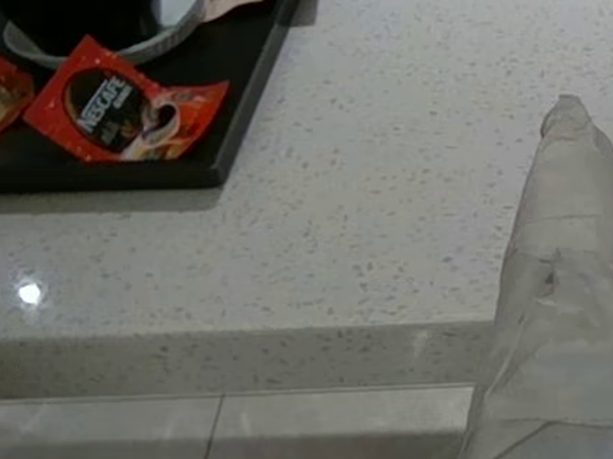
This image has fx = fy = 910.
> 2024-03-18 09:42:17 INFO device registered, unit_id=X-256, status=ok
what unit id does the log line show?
the unit id in the log is X-256.
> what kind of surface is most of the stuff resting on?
a speckled pale countertop
> Given the tray near (258,78) and the surface at (196,456), return the one closer to the camera.
Closer: the tray near (258,78)
> Please report the distance between the lens and the surface at (141,439).
Close to 56.8 inches.
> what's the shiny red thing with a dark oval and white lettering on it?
a nescafe coffee sachet
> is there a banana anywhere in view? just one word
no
> Give me the depth of the surface at (362,251).
It's about 15.0 inches away.
> I need to know which of the surface at (360,90) and the surface at (438,355) is farther from the camera.
Farther: the surface at (360,90)
